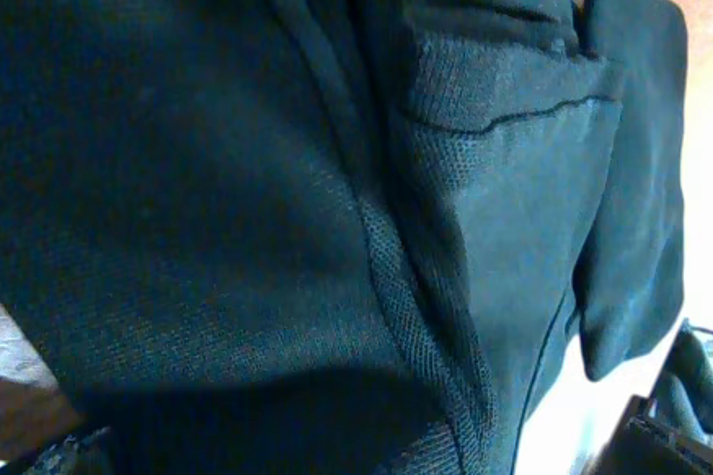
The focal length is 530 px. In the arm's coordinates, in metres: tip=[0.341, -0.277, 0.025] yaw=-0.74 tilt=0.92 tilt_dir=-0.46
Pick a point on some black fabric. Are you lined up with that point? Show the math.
Black fabric: at (294, 182)
Going straight down, the gripper lands at: (332, 433)
Gap right in the picture ≈ 0.007 m (measured in the arm's xy plane; from this camera angle, the point appears left of the landing spot)
Gap up in the picture ≈ 0.046 m
Picture right, in the arm's axes = (cos(yaw), sin(yaw)) = (cos(-0.74), sin(-0.74)) = (0.738, -0.674)
Picture up, in the arm's axes = (-sin(yaw), cos(yaw)) = (0.674, 0.738)
Move = gap right × picture right + gap up × picture up = 0.007 × (0.738, -0.674) + 0.046 × (0.674, 0.738) = (0.036, 0.029) m
Target = tip + move = (0.341, -0.277) + (0.036, 0.029) = (0.377, -0.248) m
Length of the move = √(0.036² + 0.029²) = 0.046 m
Lined up (within 0.02 m)? 0.046 ≥ 0.02, so no
